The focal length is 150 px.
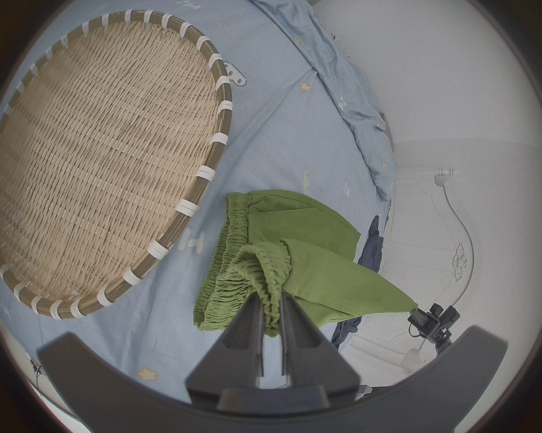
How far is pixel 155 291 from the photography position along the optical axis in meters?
0.131

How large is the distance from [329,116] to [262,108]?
243 millimetres

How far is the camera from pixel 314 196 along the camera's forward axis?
304 millimetres

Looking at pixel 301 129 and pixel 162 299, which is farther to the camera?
pixel 301 129

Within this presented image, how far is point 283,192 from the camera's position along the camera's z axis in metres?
0.234

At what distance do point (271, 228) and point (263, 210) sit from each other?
0.029m

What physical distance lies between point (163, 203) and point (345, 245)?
0.431m

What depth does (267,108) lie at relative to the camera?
0.211 meters

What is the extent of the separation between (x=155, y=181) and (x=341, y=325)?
29.26 inches

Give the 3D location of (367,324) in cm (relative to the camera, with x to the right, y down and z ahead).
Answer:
(61.2, 68.5, 68.7)

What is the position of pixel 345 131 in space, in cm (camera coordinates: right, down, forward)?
(24.5, -28.0, 40.4)

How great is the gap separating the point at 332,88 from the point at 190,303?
0.606 m

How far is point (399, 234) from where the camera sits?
2.680 feet

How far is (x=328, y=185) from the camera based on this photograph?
0.338 m

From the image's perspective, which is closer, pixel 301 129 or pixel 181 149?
pixel 181 149

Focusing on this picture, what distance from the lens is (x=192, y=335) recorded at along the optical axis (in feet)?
0.519

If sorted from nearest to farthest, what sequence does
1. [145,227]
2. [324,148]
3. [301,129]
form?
[145,227] → [301,129] → [324,148]

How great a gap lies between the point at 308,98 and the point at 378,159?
1.510ft

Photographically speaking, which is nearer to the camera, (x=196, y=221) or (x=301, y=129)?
(x=196, y=221)

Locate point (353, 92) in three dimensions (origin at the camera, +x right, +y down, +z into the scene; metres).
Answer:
(0.271, -0.412, 0.347)

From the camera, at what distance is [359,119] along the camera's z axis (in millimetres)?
403

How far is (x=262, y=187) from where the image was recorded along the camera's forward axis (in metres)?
0.219

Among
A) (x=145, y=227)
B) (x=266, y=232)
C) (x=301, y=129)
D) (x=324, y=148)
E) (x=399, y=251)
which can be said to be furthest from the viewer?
(x=399, y=251)
